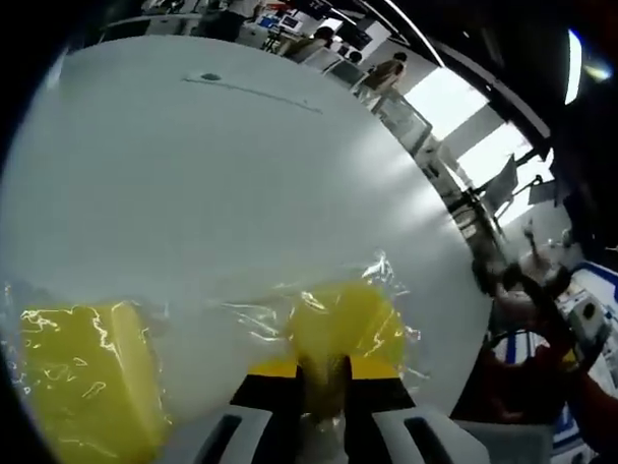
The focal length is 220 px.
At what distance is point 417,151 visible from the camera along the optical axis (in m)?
1.090

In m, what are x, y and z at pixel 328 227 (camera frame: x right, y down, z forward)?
(0.018, -0.004, 0.196)

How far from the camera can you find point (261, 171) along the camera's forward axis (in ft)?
0.605

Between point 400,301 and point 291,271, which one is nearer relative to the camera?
point 291,271

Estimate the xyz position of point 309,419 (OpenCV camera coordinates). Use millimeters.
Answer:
(-2, 105, 87)

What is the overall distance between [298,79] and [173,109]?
31.0 cm

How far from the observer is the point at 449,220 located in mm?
475

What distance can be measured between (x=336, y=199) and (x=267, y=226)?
92 millimetres

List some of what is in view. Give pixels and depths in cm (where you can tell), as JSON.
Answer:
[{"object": "white worktop", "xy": [243, 182], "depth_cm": 16.7}, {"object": "yellow block", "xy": [346, 321]}]

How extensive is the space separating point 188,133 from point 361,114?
43.8 centimetres

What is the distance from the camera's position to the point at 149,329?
0.272 feet

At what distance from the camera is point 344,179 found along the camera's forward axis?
0.253m

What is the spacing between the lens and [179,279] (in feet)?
0.349

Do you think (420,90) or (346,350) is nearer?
(346,350)

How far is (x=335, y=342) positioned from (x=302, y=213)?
0.112 meters

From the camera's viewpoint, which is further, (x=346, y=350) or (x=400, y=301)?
(x=400, y=301)

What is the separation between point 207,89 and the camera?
20.4 cm

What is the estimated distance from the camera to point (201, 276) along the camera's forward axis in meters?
0.115
